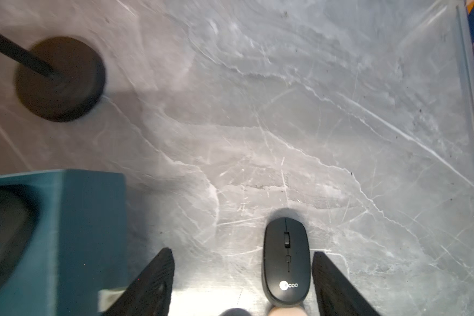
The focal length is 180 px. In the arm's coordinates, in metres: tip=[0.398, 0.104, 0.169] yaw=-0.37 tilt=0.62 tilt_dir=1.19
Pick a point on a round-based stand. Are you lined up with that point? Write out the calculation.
Round-based stand: at (59, 97)
Where the gripper would land, going straight down: (251, 217)
Error right in the picture ≈ -0.263 m
Error up in the picture ≈ 0.147 m
Picture right, in the arm's axes = (cos(yaw), sin(yaw)) = (cos(-0.37), sin(-0.37)) = (0.932, -0.362)
Picture up, in the arm's axes = (-sin(yaw), cos(yaw)) = (0.362, 0.932)
Move = error right · picture right + error up · picture up = -0.263 · (0.932, -0.362) + 0.147 · (0.362, 0.932) = (-0.192, 0.232) m
New position = tip + move = (0.398, 0.104) + (-0.192, 0.232) = (0.206, 0.336) m
Length of the move = √((-0.192)² + 0.232²) = 0.301 m
Lined up (within 0.02 m)? 0.301 ≥ 0.02, so no
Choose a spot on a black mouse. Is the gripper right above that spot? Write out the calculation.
Black mouse: at (286, 262)
Where the gripper would land, going straight down: (251, 217)
Error right in the picture ≈ 0.043 m
Error up in the picture ≈ -0.044 m
Picture right, in the arm's axes = (cos(yaw), sin(yaw)) = (cos(-0.37), sin(-0.37)) = (0.932, -0.362)
Picture up, in the arm's axes = (-sin(yaw), cos(yaw)) = (0.362, 0.932)
Move = error right · picture right + error up · picture up = 0.043 · (0.932, -0.362) + (-0.044) · (0.362, 0.932) = (0.024, -0.057) m
New position = tip + move = (0.398, 0.104) + (0.024, -0.057) = (0.422, 0.047) m
Length of the move = √(0.024² + (-0.057)²) = 0.062 m
Lined up (within 0.02 m)? 0.062 ≥ 0.02, so no
